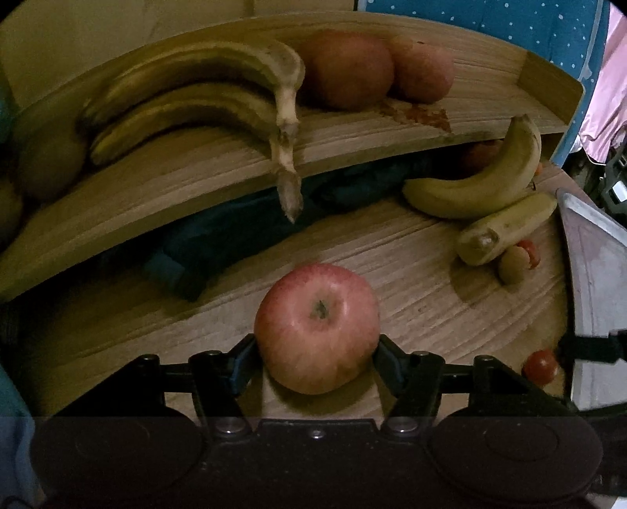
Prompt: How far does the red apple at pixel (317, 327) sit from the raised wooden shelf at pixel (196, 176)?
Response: 10.6 centimetres

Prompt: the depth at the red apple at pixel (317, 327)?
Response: 12.1 centimetres

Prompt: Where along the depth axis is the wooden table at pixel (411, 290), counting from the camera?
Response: 19.2 centimetres

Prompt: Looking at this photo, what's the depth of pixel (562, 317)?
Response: 18.0 centimetres

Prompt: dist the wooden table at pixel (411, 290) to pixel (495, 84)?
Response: 31.6 centimetres

